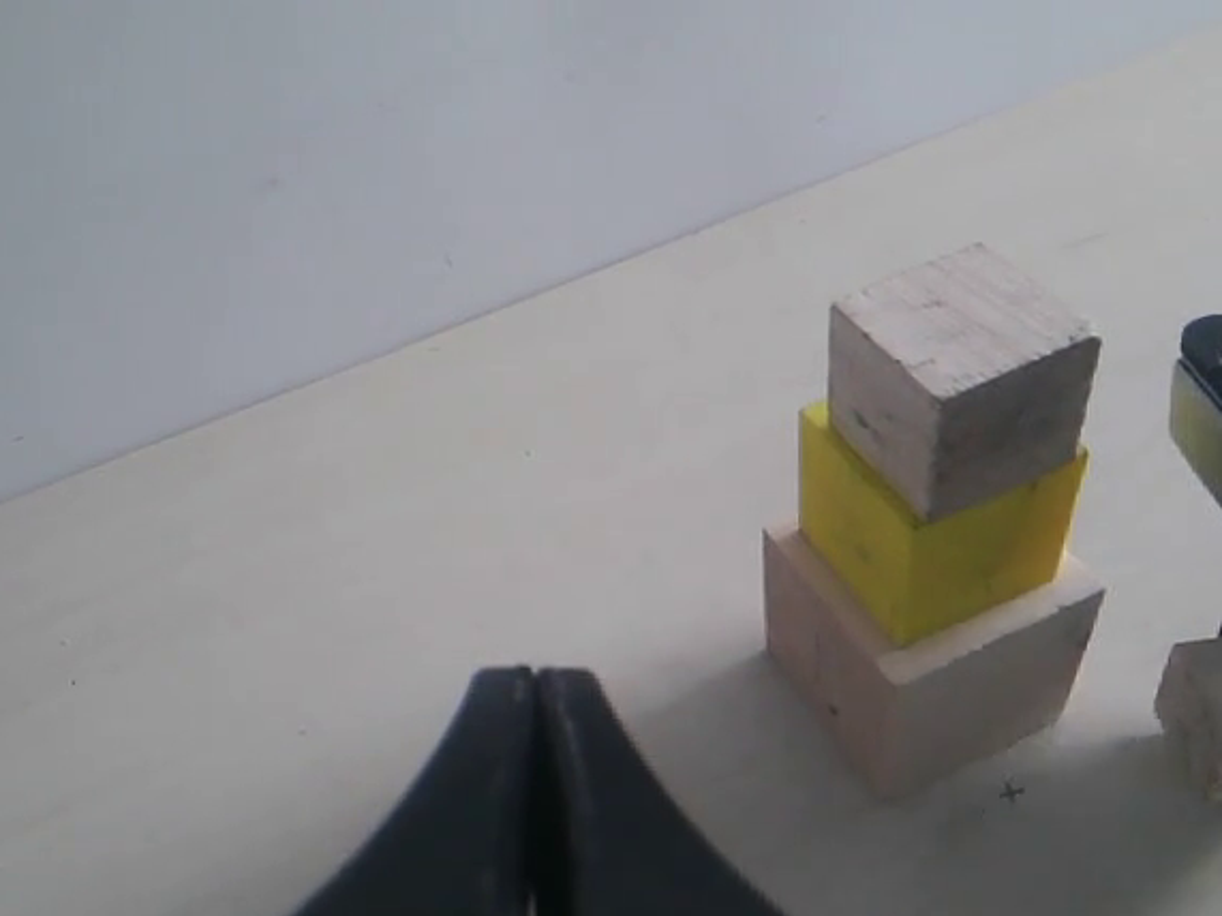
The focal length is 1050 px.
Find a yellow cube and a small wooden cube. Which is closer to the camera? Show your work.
Yellow cube: pixel (925, 576), depth ≈ 32.2 cm
Small wooden cube: pixel (961, 369), depth ≈ 27.5 cm
Compare the depths: 27.5 < 32.2
Closer: small wooden cube
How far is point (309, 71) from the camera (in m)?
0.51
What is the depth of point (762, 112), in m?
0.63
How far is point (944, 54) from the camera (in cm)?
65.5
